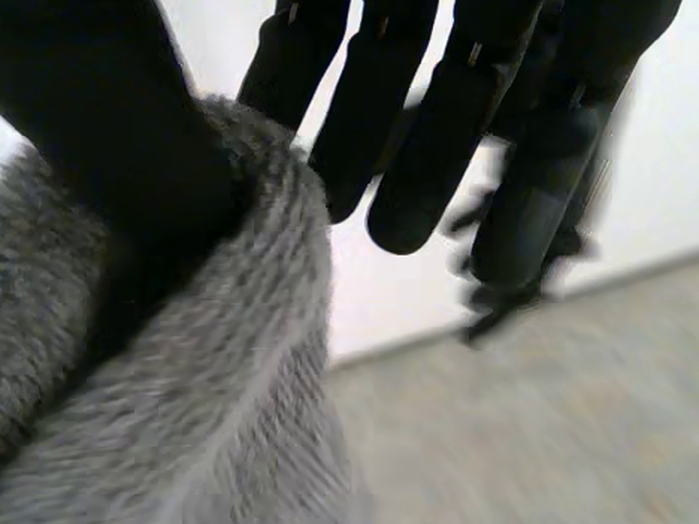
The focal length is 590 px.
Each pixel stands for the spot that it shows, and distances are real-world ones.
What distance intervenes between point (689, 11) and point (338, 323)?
0.53 m

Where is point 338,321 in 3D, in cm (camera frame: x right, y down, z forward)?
(-1.6, 8.2, 80.6)

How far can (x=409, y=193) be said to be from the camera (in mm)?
135

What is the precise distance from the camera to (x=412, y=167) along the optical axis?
134mm

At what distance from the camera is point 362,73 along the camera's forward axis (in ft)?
0.43

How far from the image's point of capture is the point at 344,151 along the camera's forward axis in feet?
0.45

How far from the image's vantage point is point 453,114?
129mm

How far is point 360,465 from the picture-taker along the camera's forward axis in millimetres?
733

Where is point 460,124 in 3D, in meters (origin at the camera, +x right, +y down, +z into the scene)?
(0.024, -0.030, 0.130)

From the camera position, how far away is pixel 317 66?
0.14 metres

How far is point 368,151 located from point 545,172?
40mm

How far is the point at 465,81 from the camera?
0.419 ft

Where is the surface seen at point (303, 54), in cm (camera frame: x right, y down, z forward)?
(-1.0, -4.6, 13.1)

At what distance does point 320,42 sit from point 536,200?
0.193ft

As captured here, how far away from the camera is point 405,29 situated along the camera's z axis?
12.9cm
